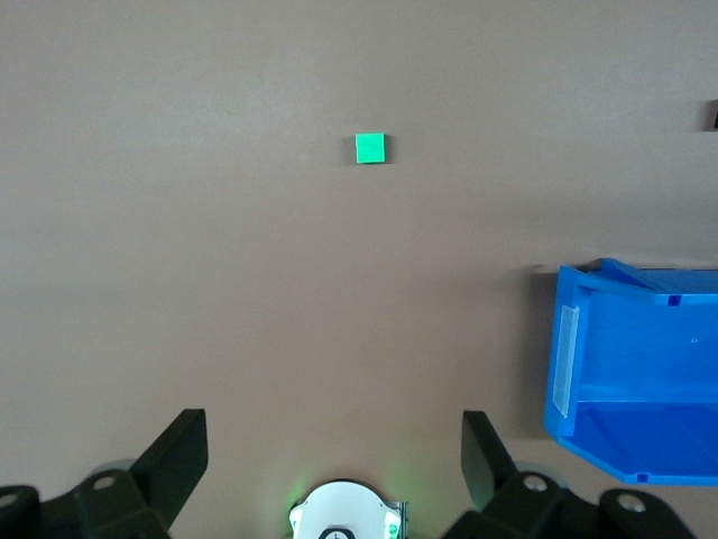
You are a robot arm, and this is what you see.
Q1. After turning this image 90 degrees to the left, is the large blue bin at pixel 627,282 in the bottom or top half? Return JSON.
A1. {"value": "top"}

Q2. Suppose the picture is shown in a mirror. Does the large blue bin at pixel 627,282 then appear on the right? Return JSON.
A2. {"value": "no"}

